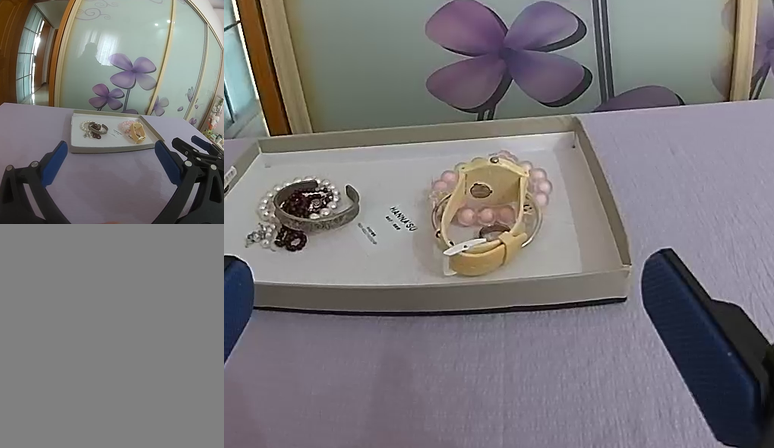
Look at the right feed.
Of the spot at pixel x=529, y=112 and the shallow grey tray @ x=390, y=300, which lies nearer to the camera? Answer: the shallow grey tray @ x=390, y=300
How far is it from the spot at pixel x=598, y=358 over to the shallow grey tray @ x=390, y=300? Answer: 0.114 m
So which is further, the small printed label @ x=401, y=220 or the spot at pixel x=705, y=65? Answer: the spot at pixel x=705, y=65
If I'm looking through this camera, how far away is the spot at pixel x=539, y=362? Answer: 0.232 m
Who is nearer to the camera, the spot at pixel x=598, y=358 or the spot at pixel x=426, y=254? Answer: the spot at pixel x=598, y=358
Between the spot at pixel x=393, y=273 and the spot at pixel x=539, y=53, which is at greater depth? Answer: the spot at pixel x=539, y=53
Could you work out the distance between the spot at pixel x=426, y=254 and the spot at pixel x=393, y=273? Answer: 0.026 m
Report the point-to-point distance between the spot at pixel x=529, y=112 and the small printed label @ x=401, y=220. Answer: 0.529 m
